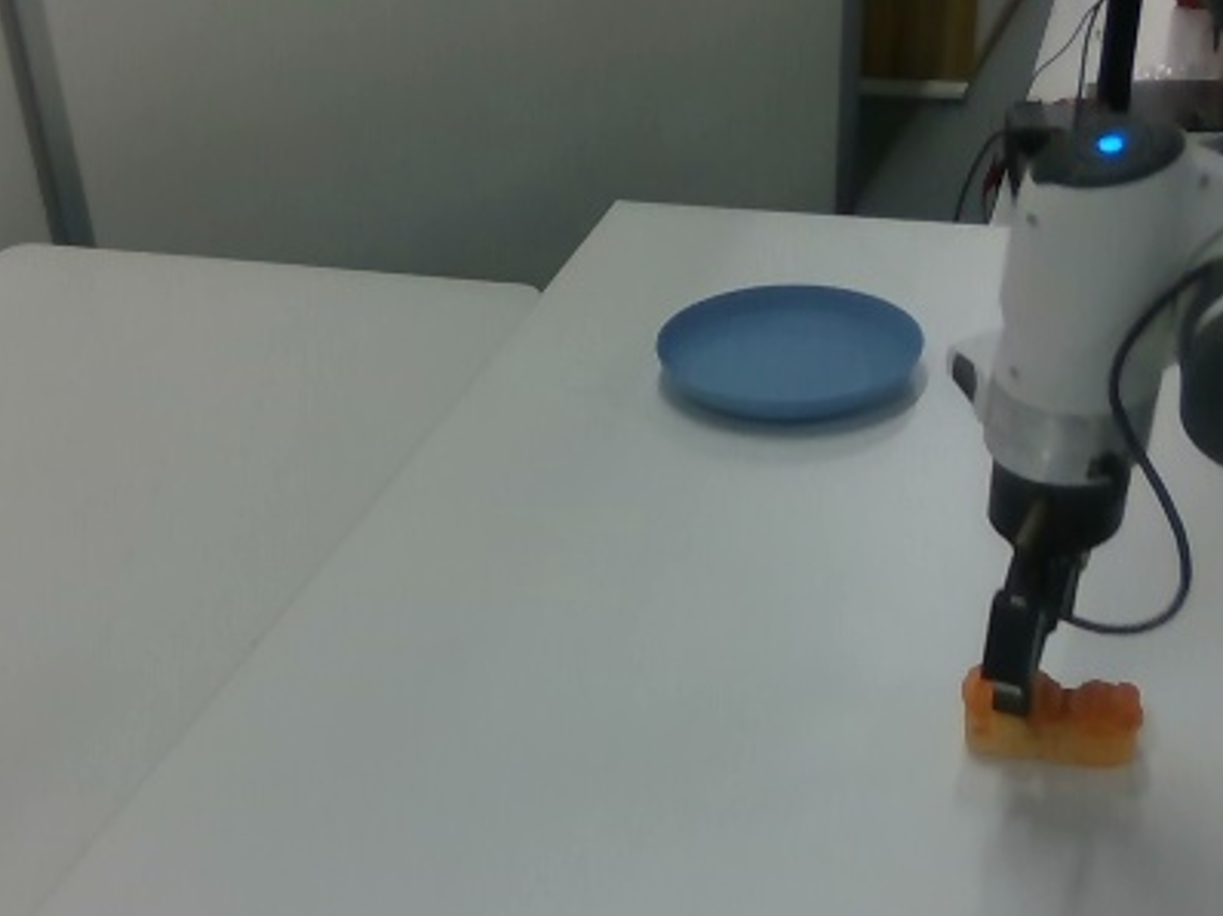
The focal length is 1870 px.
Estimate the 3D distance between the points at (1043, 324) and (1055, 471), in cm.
9.0
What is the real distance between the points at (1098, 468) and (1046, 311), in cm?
10.2
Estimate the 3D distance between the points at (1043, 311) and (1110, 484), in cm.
12.7
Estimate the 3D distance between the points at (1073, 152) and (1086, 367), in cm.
10.8
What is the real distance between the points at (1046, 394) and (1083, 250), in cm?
8.7
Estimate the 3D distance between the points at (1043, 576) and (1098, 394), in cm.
12.7
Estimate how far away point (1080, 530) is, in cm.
103.6
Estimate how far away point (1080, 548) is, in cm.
104.6
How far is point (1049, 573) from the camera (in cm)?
105.9
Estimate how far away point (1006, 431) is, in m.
1.01
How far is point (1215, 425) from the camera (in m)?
0.89
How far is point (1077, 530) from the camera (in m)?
1.03
